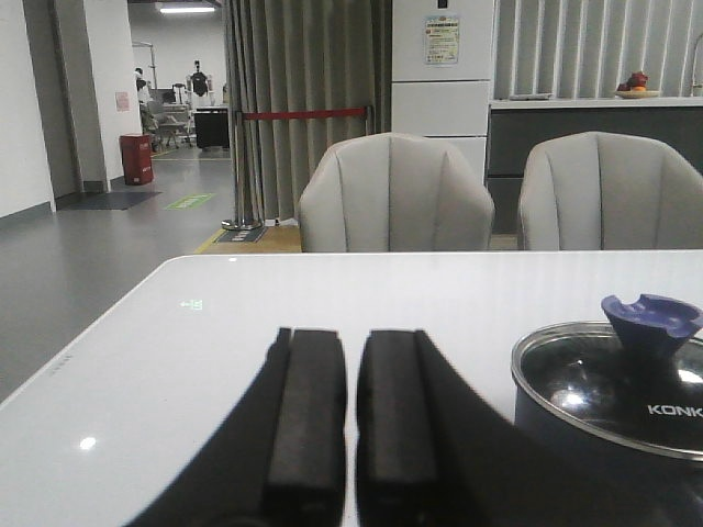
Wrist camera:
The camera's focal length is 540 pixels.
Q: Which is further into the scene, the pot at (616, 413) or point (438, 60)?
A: Point (438, 60) is further.
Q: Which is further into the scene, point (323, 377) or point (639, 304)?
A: Point (639, 304) is further.
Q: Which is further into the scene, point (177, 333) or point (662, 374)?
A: Point (177, 333) is further.
